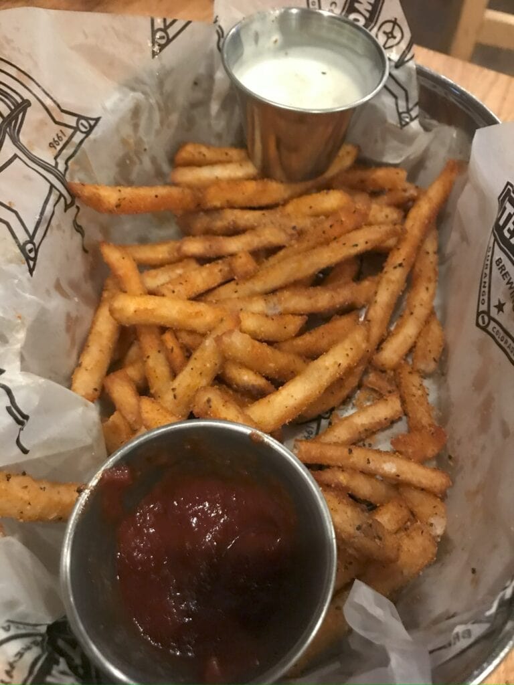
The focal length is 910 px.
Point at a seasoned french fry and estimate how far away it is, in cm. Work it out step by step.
Position in the image: (374, 464)
Edges: (296, 445), (451, 482)
Size in the image = √((451 - 296)² + (482 - 445)²) = 159 px
Actual size ≈ 5.1 cm
Distance = focal length × actual size / size in the image = 910 × 5.1 / 159 = 29.2 cm
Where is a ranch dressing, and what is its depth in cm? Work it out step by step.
Position in the image: (303, 77)
Edges: (234, 70), (362, 84)
Size in the image = √((362 - 234)² + (84 - 70)²) = 129 px
Actual size ≈ 4.7 cm
Distance = focal length × actual size / size in the image = 910 × 4.7 / 129 = 33.2 cm
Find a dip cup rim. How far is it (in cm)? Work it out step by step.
Position in the image: (312, 12)
Edges: (221, 47), (389, 71)
Size in the image = √((389 - 221)² + (71 - 47)²) = 170 px
Actual size ≈ 6.1 cm
Distance = focal length × actual size / size in the image = 910 × 6.1 / 170 = 32.7 cm
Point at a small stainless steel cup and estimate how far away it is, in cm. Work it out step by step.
Position in the image: (291, 125)
Edges: (284, 180), (312, 10)
Size in the image = √((312 - 284)² + (180 - 10)²) = 172 px
Actual size ≈ 6.3 cm
Distance = focal length × actual size / size in the image = 910 × 6.3 / 172 = 33.3 cm
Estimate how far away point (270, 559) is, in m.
0.27
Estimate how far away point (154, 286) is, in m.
0.32
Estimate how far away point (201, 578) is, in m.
0.26
